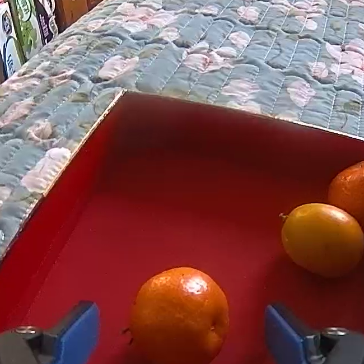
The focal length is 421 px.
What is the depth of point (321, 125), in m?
0.262
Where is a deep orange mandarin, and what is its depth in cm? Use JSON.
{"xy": [180, 319], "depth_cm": 13.9}
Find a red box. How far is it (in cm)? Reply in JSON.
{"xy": [238, 130], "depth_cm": 22.1}
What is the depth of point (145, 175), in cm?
22.7
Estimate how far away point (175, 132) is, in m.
0.232
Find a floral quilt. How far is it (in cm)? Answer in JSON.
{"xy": [294, 30], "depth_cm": 34.7}
